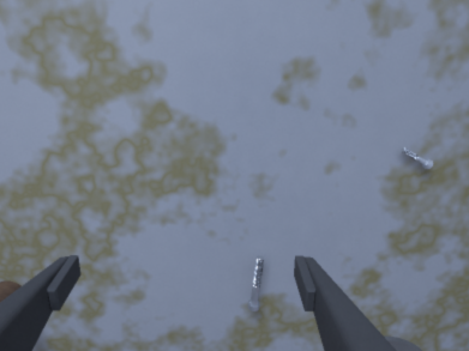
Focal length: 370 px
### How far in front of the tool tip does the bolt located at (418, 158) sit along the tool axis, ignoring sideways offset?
Approximately 111 millimetres.

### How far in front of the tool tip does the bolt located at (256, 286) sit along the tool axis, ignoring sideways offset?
Approximately 108 millimetres.

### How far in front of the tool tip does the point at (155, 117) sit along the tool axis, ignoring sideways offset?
Approximately 110 millimetres.

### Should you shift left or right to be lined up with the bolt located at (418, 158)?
Right.

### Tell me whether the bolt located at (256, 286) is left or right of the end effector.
Right.

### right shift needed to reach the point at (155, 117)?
No.

